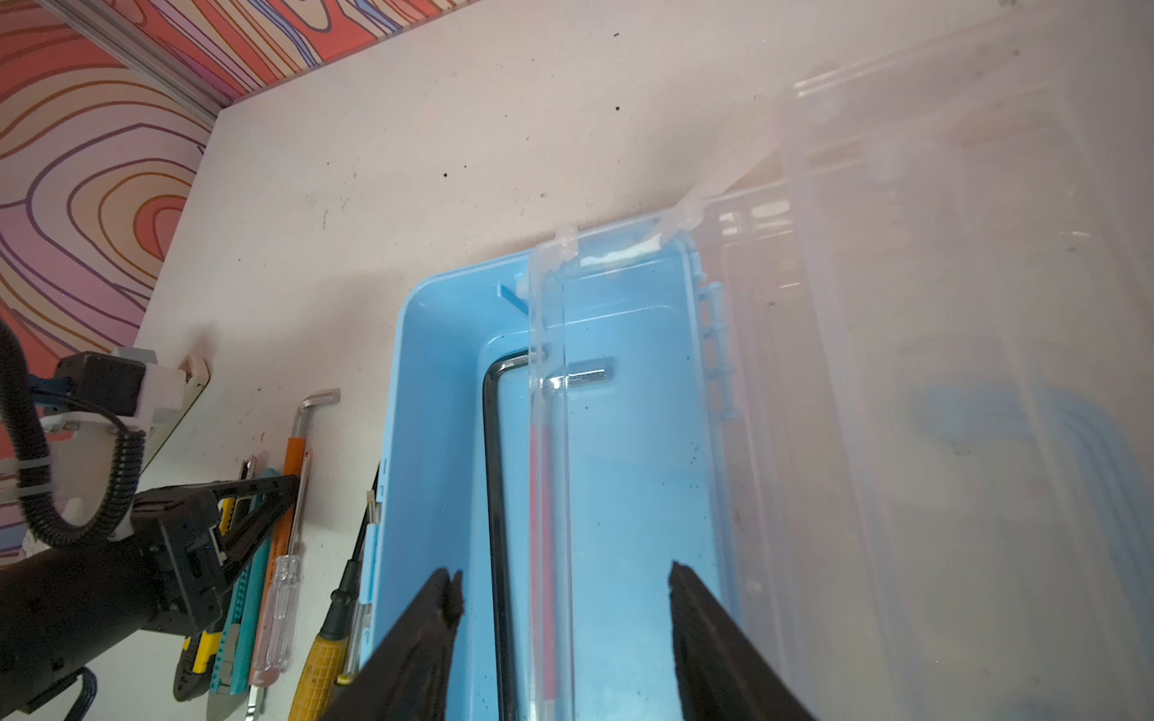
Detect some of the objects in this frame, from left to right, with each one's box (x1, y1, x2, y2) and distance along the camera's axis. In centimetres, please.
yellow black screwdriver: [288, 510, 368, 721]; 24.8 cm
blue plastic box: [362, 218, 718, 718]; 21.0 cm

